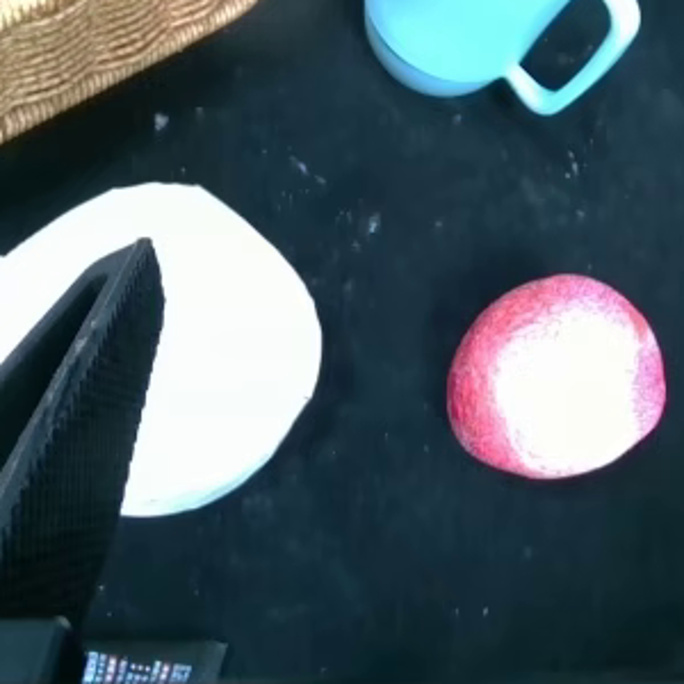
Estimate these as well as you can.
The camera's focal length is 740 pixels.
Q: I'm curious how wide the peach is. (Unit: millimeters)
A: 72mm
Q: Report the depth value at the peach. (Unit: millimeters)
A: 227mm
